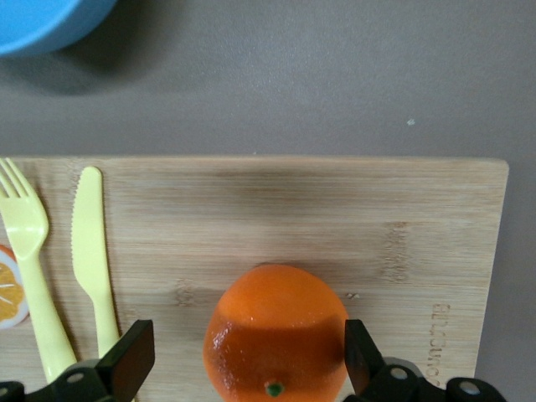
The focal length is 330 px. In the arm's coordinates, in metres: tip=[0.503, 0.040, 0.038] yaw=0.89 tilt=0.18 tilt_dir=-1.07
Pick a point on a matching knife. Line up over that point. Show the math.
Matching knife: pixel (93, 255)
Spot straight below the gripper: (250, 327)
Gap right in the image ≈ -0.097 m
Gap up in the image ≈ 0.026 m
Image right, in the arm's axes = (cos(yaw), sin(yaw)) = (cos(0.89), sin(0.89)) = (0.629, 0.777)
Image up, in the arm's axes = (-sin(yaw), cos(yaw)) = (-0.777, 0.629)
Move = gap right × image right + gap up × image up = -0.097 × (0.629, 0.777) + 0.026 × (-0.777, 0.629) = (-0.081, -0.059) m
New position = tip + move = (0.503, 0.040) + (-0.081, -0.059) = (0.422, -0.019) m
Length of the move = √((-0.081)² + (-0.059)²) = 0.100 m
Lined up before moving (within 0.02 m)? 0.100 ≥ 0.02, so no
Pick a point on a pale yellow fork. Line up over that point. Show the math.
Pale yellow fork: pixel (33, 268)
Spot straight below the gripper: (250, 327)
Gap right in the image ≈ -0.132 m
Gap up in the image ≈ 0.020 m
Image right, in the arm's axes = (cos(yaw), sin(yaw)) = (cos(0.89), sin(0.89)) = (0.629, 0.777)
Image up, in the arm's axes = (-sin(yaw), cos(yaw)) = (-0.777, 0.629)
Move = gap right × image right + gap up × image up = -0.132 × (0.629, 0.777) + 0.020 × (-0.777, 0.629) = (-0.099, -0.090) m
New position = tip + move = (0.503, 0.040) + (-0.099, -0.090) = (0.404, -0.050) m
Length of the move = √((-0.099)² + (-0.090)²) = 0.134 m
Lined up before moving (within 0.02 m)? 0.134 ≥ 0.02, so no
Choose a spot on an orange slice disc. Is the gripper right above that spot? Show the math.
Orange slice disc: pixel (10, 286)
Spot straight below the gripper: (250, 327)
Gap right in the image ≈ -0.152 m
Gap up in the image ≈ 0.006 m
Image right, in the arm's axes = (cos(yaw), sin(yaw)) = (cos(0.89), sin(0.89)) = (0.629, 0.777)
Image up, in the arm's axes = (-sin(yaw), cos(yaw)) = (-0.777, 0.629)
Move = gap right × image right + gap up × image up = -0.152 × (0.629, 0.777) + 0.006 × (-0.777, 0.629) = (-0.100, -0.114) m
New position = tip + move = (0.503, 0.040) + (-0.100, -0.114) = (0.403, -0.074) m
Length of the move = √((-0.100)² + (-0.114)²) = 0.152 m
Lined up (within 0.02 m)? 0.152 ≥ 0.02, so no
